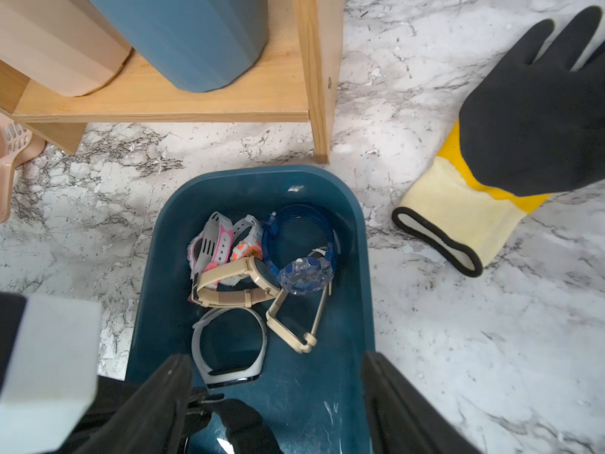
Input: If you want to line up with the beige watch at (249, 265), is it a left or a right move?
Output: Left.
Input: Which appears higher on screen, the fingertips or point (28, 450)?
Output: The fingertips.
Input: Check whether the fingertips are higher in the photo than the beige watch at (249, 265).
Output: No.
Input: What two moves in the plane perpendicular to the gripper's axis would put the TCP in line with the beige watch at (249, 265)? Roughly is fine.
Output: 2 centimetres left / 3 centimetres down.
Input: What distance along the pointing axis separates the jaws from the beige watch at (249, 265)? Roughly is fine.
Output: 11 centimetres.
